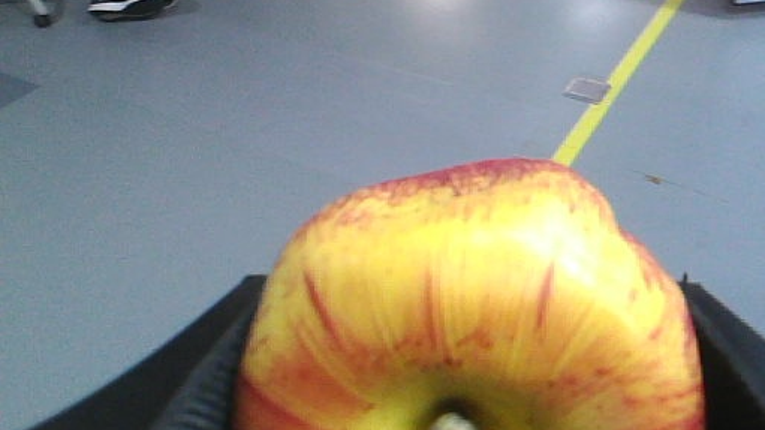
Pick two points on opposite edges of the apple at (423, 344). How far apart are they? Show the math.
Actual size ≈ 5.8 cm
Edges: (247, 344), (695, 344)
Size in the image = 695 - 247 = 448 px
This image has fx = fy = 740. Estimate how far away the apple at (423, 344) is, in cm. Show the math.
Distance = focal length · actual size / size in the image = 740 · 5.8 / 448 = 9.6 cm
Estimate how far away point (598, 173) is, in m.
1.95
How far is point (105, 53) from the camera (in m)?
2.54
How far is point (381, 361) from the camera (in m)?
0.09
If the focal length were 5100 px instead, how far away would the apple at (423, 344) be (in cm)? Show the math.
Distance = focal length · actual size / size in the image = 5100 · 5.8 / 448 = 66.0 cm
